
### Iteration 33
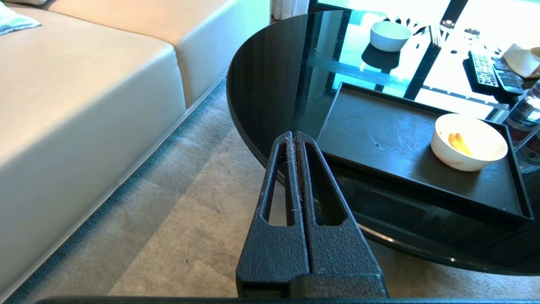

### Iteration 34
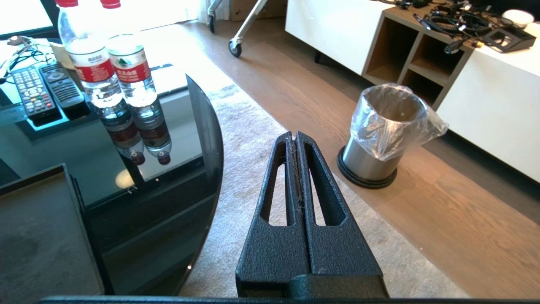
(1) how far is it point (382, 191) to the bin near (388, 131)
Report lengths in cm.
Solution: approx 30.0 centimeters
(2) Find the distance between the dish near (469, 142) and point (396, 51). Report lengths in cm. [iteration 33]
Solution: ~41.2 centimeters
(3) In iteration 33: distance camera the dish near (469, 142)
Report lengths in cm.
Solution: It's about 54.0 centimeters away.
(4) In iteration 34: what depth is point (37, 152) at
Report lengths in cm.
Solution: 45.3 centimeters.
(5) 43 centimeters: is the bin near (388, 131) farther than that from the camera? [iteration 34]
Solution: yes
